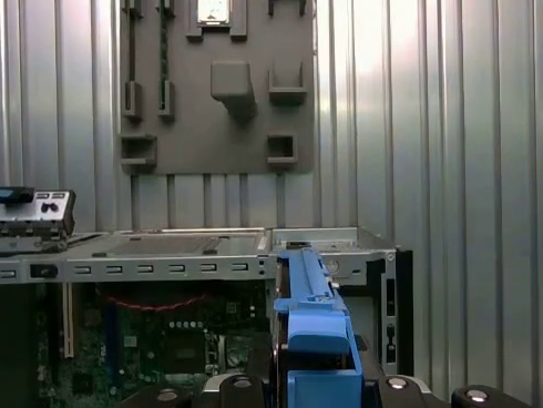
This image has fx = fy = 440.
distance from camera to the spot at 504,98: 47.0 cm
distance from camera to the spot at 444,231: 47.9 cm
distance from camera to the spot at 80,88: 47.8 cm
